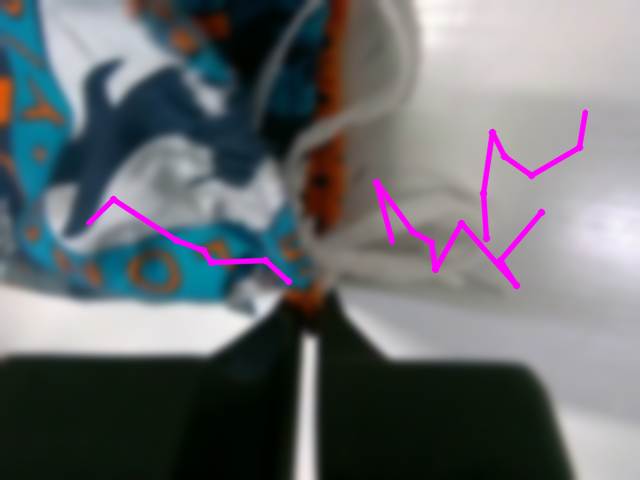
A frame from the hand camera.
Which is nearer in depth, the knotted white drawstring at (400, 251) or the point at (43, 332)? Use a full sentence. In the comparison between the knotted white drawstring at (400, 251) and the point at (43, 332), the closer to the camera is the knotted white drawstring at (400, 251).
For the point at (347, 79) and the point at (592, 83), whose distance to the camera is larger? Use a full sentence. Looking at the point at (347, 79) and the point at (592, 83), the one further back is the point at (347, 79).
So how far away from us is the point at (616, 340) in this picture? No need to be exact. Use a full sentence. Along the camera's viewing axis, the point at (616, 340) is 5 in out.
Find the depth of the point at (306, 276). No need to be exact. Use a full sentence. The camera sees the point at (306, 276) at a depth of 5 in.
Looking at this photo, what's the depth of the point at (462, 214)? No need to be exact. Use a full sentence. Measured from the camera, the point at (462, 214) is 5 in away.
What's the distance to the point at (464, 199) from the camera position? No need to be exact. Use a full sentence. The camera depth at the point at (464, 199) is 4 in.
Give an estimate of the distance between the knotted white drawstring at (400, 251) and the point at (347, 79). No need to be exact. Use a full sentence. Between the knotted white drawstring at (400, 251) and the point at (347, 79), the distance is 2 in.
